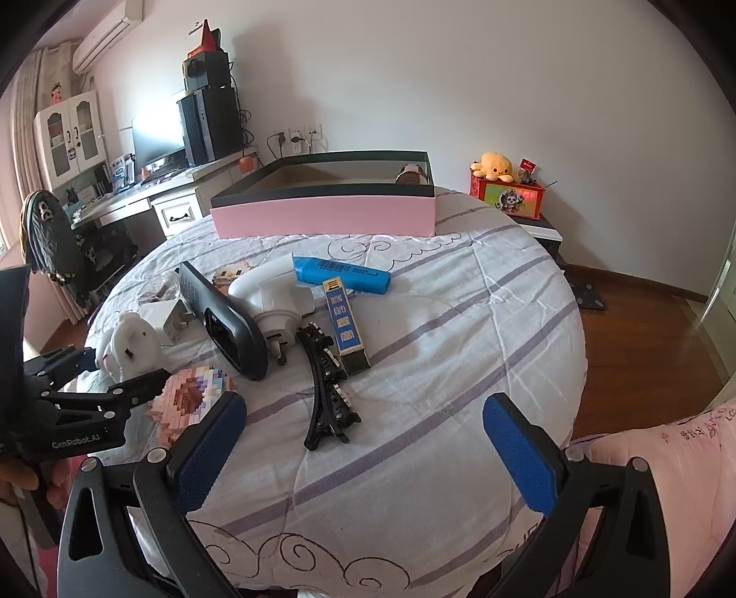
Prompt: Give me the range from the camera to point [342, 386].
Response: 16.1 cm.

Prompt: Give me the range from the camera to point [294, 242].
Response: 31.0 cm.

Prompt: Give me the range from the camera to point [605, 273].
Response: 133.7 cm.

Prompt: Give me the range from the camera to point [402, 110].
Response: 106.2 cm.

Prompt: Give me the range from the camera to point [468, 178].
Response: 122.5 cm.

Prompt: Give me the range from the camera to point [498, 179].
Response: 102.1 cm.

